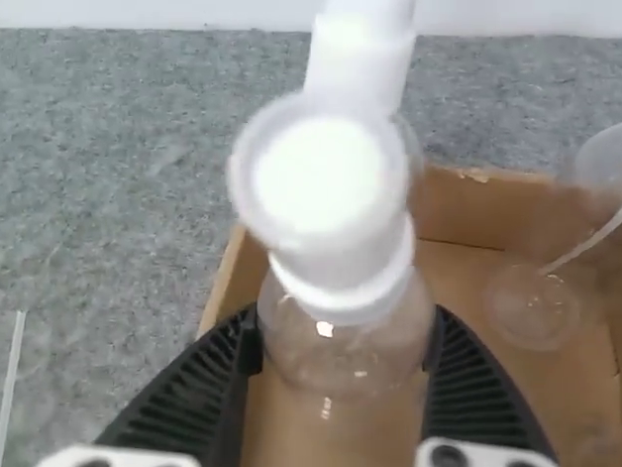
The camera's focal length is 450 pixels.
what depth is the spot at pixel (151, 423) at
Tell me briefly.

80 mm or so.

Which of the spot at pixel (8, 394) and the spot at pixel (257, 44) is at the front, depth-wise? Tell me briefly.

Should be the spot at pixel (8, 394).

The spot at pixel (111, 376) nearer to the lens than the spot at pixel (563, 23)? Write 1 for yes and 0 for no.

1

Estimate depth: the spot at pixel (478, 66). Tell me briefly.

About 272 mm.

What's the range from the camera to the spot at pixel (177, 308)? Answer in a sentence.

Its depth is about 201 mm.

